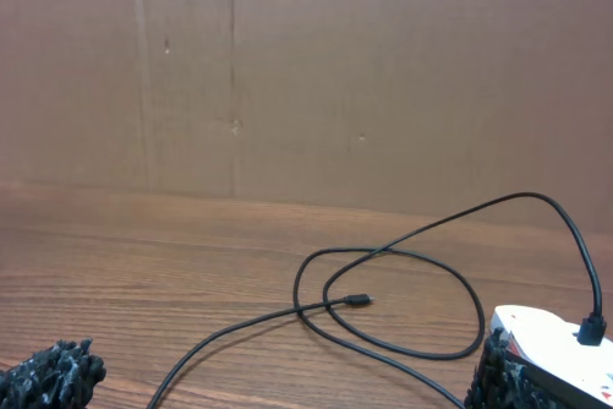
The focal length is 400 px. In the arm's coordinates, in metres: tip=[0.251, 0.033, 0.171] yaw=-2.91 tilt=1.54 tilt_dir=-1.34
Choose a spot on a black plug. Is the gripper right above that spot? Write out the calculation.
Black plug: pixel (595, 325)
Going straight down, the gripper lands: below the image
Error right in the image: about 0.219 m
Error up in the image: about 0.145 m
Image right, in the arm's axes = (cos(yaw), sin(yaw)) = (cos(-2.91), sin(-2.91)) = (-0.973, -0.230)
Image up, in the arm's axes = (-sin(yaw), cos(yaw)) = (0.230, -0.973)
Move = error right * image right + error up * image up = 0.219 * (-0.973, -0.230) + 0.145 * (0.230, -0.973) = (-0.180, -0.191) m
New position = tip + move = (0.251, 0.033) + (-0.180, -0.191) = (0.071, -0.158) m
Length of the move = sqrt((-0.180)^2 + (-0.191)^2) = 0.262 m
Lined up (within 0.02 m)? 0.262 >= 0.02, so no
